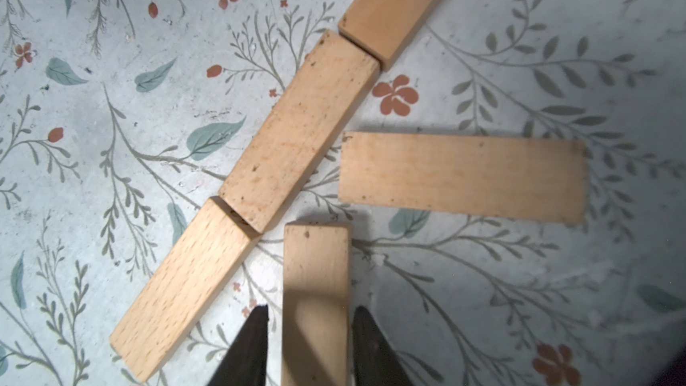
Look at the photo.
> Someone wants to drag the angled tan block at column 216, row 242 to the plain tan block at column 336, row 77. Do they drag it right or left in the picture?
right
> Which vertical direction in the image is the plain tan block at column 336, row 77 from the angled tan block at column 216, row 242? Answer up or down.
up
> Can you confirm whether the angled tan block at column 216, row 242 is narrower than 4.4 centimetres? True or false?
true
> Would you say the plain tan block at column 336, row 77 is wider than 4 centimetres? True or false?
false
